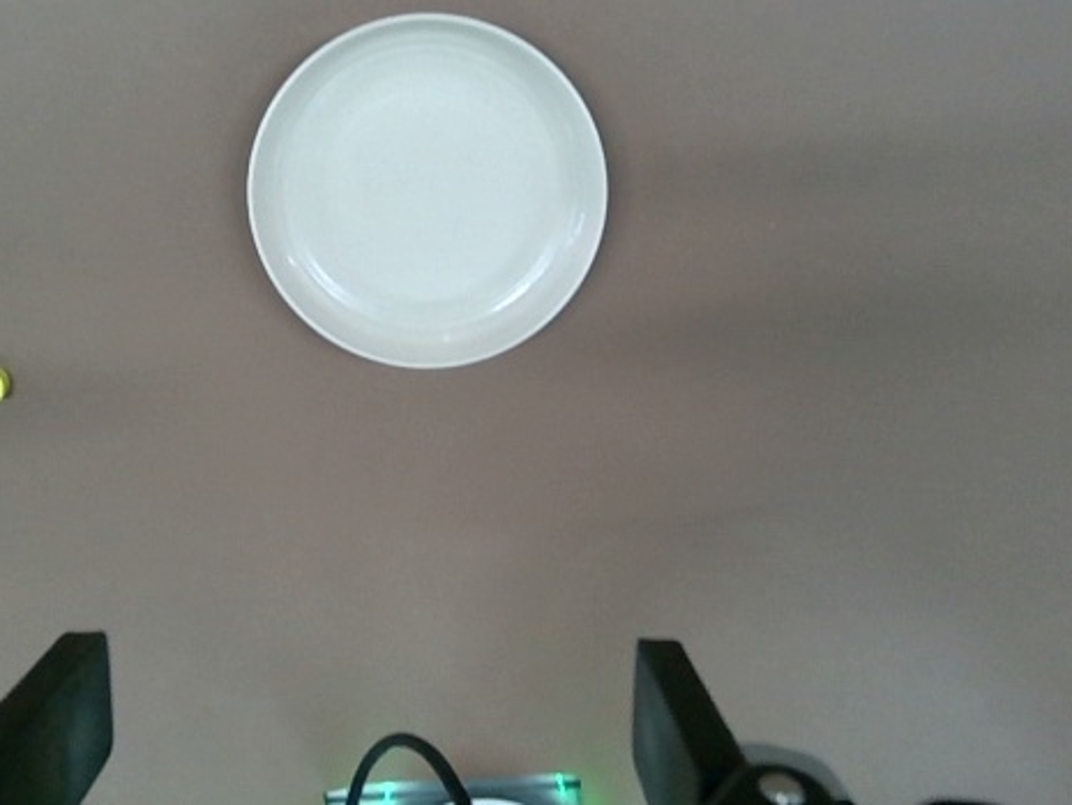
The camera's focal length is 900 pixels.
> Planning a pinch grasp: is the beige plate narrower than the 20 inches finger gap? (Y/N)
Y
